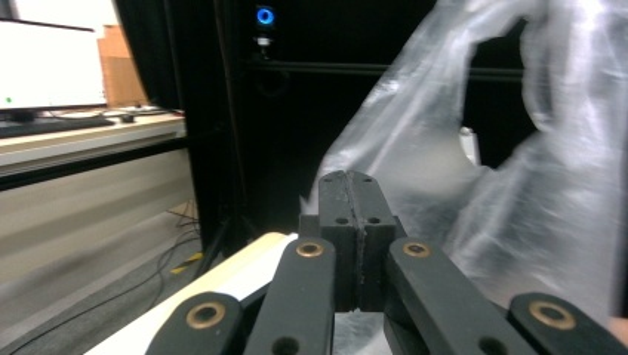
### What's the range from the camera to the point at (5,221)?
Approximately 1.15m.

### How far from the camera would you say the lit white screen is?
I'd estimate 1.45m.

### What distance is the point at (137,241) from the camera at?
I'd say 1.91m.

